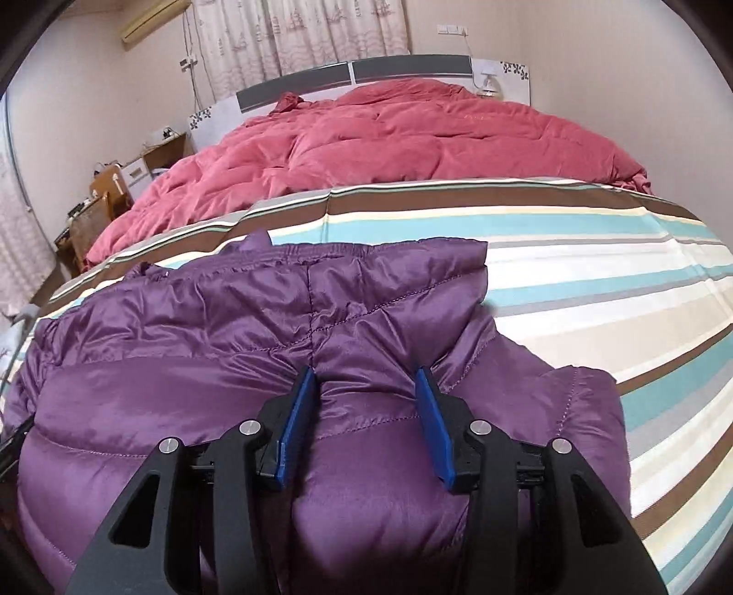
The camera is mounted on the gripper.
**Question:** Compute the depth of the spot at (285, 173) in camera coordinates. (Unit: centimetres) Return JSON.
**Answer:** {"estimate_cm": 49.7}

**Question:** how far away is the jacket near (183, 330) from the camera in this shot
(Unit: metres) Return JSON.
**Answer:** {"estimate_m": 0.141}

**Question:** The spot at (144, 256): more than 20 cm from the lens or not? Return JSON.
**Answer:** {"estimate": true}

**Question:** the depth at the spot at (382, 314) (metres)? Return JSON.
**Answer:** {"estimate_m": 0.130}

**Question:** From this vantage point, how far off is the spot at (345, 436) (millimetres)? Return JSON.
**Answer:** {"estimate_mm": 97}

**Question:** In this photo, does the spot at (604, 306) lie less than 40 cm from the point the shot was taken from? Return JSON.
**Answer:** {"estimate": true}

